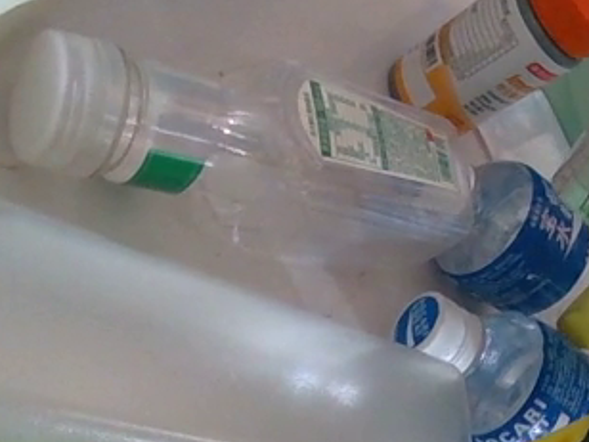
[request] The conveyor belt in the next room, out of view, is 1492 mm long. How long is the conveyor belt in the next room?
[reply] The conveyor belt is 1492 mm long.
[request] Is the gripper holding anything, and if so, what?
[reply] Nothing that I can see
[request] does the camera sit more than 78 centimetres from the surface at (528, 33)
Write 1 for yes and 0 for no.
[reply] 0
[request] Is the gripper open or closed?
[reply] Can't tell; no jaws are clearly visible
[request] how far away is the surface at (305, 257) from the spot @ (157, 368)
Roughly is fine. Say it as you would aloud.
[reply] thirteen centimetres
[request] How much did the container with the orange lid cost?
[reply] Can't tell from the photo
